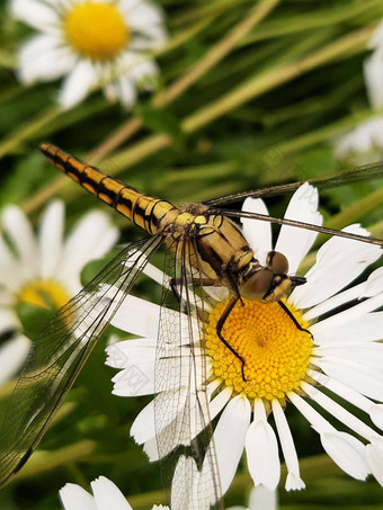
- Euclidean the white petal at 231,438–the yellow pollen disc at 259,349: 1.5 cm.
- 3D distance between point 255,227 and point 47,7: 9.3 cm.
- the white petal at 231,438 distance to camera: 15.0 cm.
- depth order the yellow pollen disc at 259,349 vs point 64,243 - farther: Point 64,243.
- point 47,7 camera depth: 23.5 cm.
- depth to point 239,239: 16.3 cm.
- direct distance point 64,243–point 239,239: 6.5 cm.
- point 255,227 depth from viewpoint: 16.6 cm.
